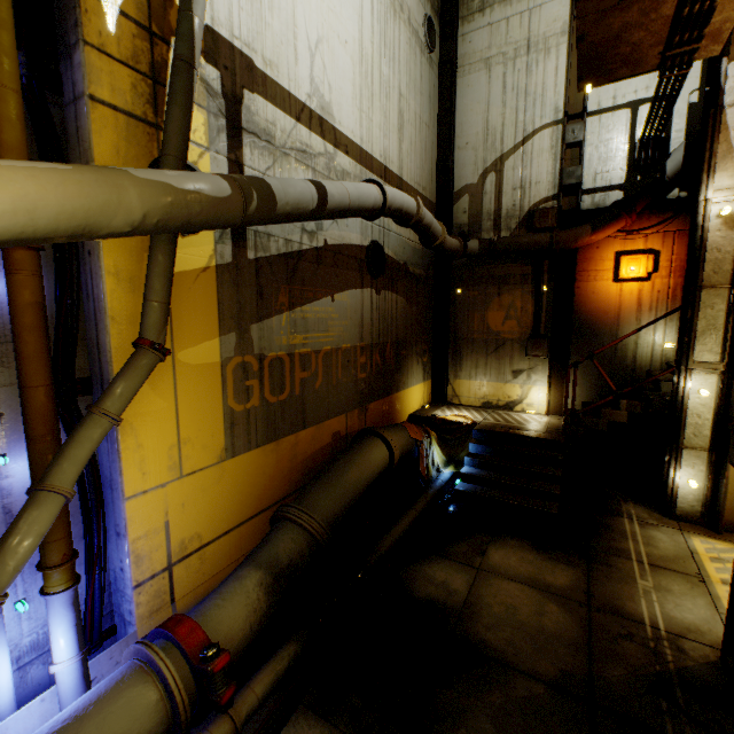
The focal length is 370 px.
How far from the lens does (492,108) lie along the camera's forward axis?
34.1 feet

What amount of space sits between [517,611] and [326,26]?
31.8 feet

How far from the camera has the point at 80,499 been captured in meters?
3.97

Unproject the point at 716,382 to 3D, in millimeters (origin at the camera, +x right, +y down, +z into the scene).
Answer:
(6371, 282, 6695)

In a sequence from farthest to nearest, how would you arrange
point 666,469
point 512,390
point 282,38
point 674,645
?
1. point 512,390
2. point 666,469
3. point 282,38
4. point 674,645

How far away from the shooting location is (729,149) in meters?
6.27

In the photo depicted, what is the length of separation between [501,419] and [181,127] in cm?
923

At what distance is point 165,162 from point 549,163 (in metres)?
9.84

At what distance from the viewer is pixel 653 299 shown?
9.05 m

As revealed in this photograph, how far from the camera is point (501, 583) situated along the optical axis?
18.0ft

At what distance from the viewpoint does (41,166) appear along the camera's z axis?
2.34 m

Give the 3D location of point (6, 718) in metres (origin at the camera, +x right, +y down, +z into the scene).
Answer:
(-3.22, 3.14, 3.28)

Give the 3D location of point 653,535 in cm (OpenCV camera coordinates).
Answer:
(523, 307, 671)

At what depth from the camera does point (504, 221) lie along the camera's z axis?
1056 centimetres

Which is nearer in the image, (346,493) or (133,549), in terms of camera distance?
(133,549)

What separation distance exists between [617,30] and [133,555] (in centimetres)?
964

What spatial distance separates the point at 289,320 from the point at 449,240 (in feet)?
16.1

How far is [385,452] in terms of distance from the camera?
6680mm

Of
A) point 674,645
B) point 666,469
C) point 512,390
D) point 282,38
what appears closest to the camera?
point 674,645

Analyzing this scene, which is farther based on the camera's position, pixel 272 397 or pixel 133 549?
pixel 272 397

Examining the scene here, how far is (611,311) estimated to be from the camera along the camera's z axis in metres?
9.51

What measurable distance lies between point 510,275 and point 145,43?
942cm
